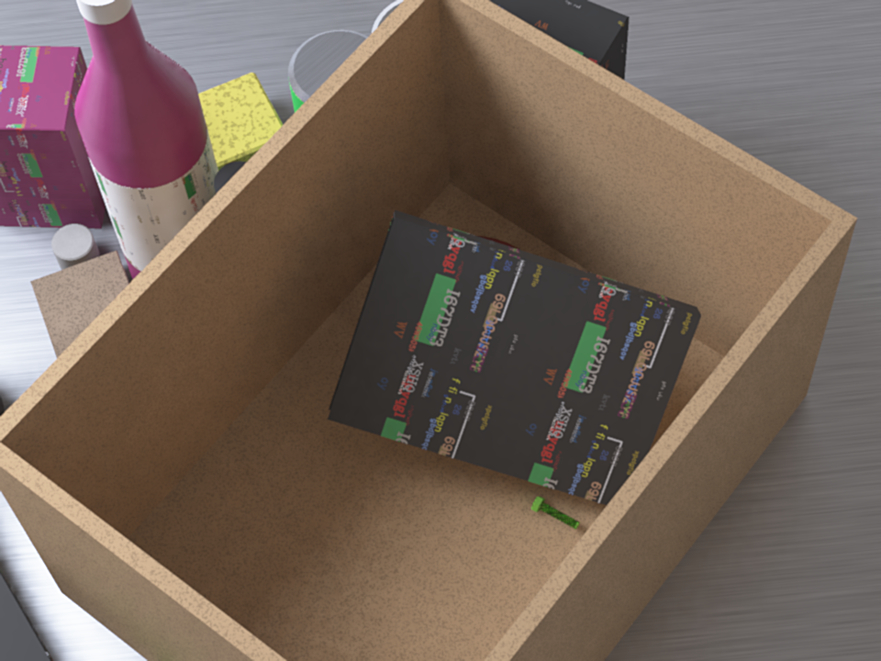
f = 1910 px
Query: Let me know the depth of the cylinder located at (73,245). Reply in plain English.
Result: 130.6 centimetres or so.
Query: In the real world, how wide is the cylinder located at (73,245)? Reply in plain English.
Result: I'd estimate 2.9 centimetres.
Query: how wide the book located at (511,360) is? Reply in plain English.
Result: Looks like 13.8 centimetres.
